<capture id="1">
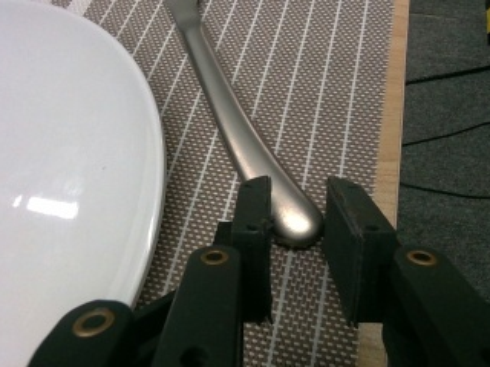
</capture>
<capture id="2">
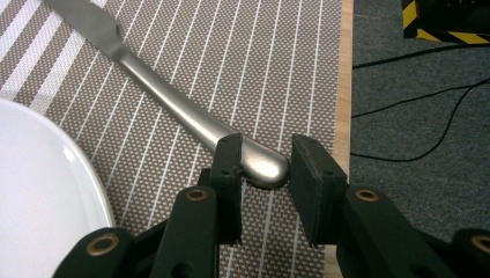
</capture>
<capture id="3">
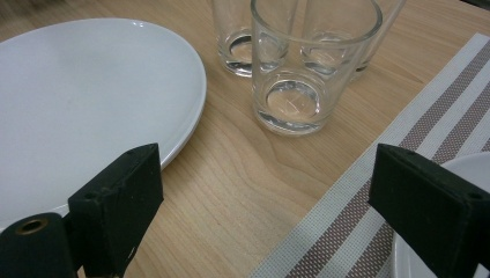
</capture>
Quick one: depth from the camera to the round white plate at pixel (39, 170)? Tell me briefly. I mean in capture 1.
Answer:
Depth: 5.3 in.
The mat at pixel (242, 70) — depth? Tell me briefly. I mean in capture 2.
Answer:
Somewhere near 5.5 in.
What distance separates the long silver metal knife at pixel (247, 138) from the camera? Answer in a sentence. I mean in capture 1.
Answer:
The depth is 4.8 in.
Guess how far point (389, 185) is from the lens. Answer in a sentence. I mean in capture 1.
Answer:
The depth is 4.7 in.
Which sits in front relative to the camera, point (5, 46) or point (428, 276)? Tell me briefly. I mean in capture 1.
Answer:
Point (428, 276), I think.
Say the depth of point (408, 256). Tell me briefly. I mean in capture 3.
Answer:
Looks like 5.1 in.
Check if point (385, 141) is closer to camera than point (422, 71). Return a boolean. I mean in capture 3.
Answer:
True
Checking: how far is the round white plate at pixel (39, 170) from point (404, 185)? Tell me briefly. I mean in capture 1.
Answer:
~29.2 in
